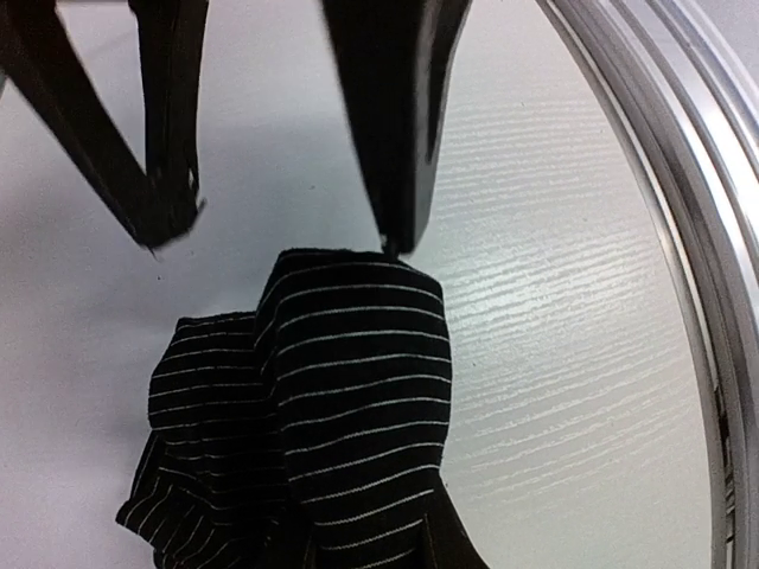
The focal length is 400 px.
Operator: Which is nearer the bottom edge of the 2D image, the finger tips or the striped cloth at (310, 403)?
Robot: The finger tips.
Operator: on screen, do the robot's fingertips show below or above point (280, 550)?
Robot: Above.
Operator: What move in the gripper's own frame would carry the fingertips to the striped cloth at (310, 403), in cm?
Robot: 1.0 cm left, then 3.8 cm up, then 0.9 cm back.
